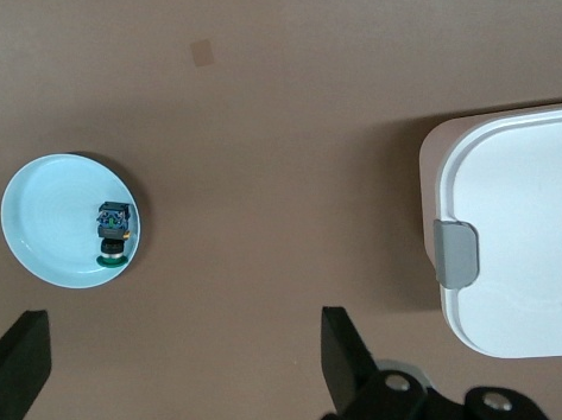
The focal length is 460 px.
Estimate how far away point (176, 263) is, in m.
0.607
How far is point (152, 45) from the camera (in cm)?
55.1
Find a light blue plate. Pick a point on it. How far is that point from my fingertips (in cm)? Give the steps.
Where the fingertips would meet: pixel (188, 316), depth ≈ 16.4 cm
Light blue plate: pixel (54, 197), depth ≈ 59.8 cm
Forward = object depth − fingertip depth = 59.8 − 16.4 = 43.4 cm
Right of the fingertips ≈ -20.2 cm
Down from the fingertips ≈ 0.9 cm
Total distance = √(forward² + right² + down²) = √(43.4² + (-20.2)² + 0.9²) = 47.9 cm
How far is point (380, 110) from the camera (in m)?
0.542
